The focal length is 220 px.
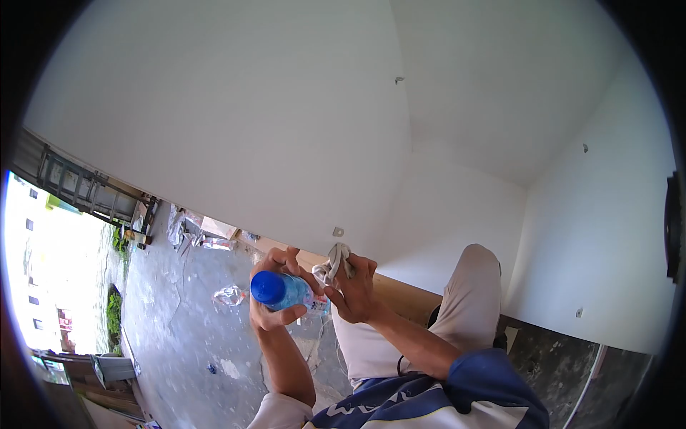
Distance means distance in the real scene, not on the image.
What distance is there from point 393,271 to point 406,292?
98 mm

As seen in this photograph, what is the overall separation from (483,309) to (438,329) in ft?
0.393

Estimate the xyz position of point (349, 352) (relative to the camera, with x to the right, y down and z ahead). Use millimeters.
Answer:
(13, 359, 563)

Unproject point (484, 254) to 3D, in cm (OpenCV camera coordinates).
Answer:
(30.8, 6.0, 41.5)

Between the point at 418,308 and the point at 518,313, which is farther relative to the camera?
the point at 418,308

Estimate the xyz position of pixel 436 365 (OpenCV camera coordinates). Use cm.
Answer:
(17.5, 26.3, 33.4)

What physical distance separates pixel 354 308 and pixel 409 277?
1.116 feet

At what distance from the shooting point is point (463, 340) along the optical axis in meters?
0.371

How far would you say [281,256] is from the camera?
28.2 centimetres

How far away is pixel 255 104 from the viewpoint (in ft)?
3.805

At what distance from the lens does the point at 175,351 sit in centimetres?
101.1

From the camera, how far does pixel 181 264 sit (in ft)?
3.725

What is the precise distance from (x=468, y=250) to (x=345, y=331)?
40.7 cm

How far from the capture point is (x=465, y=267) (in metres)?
0.426

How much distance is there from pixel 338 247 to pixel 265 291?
0.153m

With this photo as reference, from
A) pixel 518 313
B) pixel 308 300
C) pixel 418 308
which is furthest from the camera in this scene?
pixel 418 308

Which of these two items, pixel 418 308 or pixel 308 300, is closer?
pixel 308 300

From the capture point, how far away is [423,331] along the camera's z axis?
1.256ft

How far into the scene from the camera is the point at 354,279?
0.380 m

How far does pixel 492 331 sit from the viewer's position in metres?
0.370

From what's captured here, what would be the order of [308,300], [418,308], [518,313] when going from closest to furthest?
[308,300] < [518,313] < [418,308]

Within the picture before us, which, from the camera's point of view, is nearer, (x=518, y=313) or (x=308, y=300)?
(x=308, y=300)

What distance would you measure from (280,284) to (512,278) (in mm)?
681
